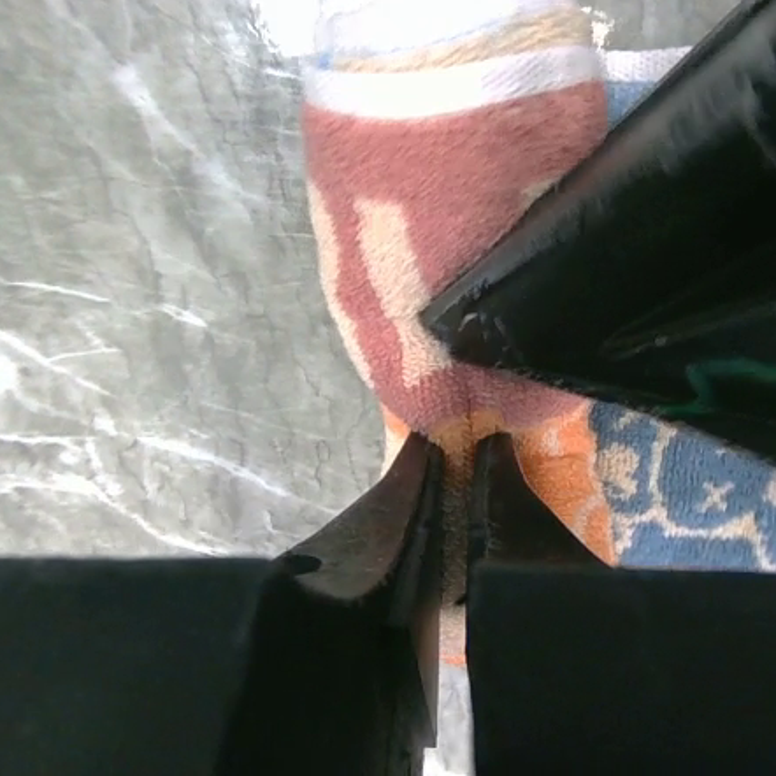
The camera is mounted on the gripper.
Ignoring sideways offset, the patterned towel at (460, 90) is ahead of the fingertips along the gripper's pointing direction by 1.7 centimetres.
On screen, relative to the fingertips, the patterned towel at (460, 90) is higher.
